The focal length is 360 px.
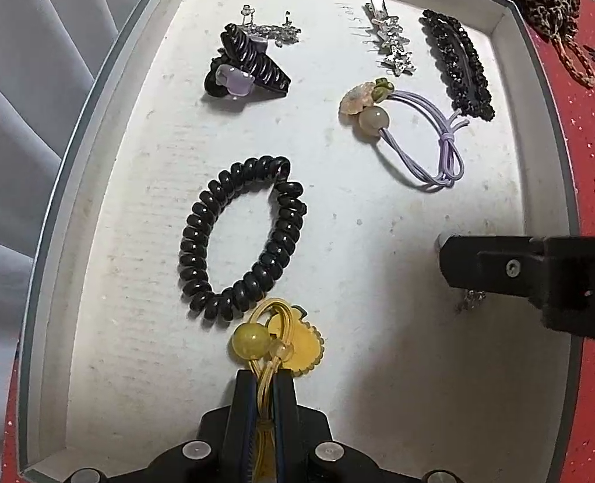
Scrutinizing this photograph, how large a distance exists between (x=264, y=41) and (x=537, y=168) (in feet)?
0.48

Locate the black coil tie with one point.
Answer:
[242, 234]

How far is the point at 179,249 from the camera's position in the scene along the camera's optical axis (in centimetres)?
13.2

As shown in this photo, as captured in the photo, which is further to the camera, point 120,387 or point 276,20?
point 276,20

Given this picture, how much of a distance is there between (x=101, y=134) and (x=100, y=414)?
0.11 m

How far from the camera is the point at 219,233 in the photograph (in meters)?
0.14

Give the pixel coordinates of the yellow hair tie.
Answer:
(280,341)

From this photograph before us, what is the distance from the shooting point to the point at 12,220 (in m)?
0.30

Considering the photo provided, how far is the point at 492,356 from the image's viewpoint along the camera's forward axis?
13.5cm

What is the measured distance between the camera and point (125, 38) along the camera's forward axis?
12.5 cm

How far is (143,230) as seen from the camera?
133 millimetres

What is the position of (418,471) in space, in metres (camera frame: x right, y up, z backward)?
(0.053, -0.092, -0.119)

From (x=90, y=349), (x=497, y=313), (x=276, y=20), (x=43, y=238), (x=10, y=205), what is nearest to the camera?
(x=43, y=238)

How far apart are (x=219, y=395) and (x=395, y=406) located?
0.223 feet

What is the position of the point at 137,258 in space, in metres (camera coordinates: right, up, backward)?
(-0.062, -0.006, -0.130)

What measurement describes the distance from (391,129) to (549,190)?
8.5 centimetres

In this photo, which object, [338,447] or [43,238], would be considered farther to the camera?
[43,238]

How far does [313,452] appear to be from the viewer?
72 mm

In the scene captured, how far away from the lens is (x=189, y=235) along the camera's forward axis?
127 millimetres
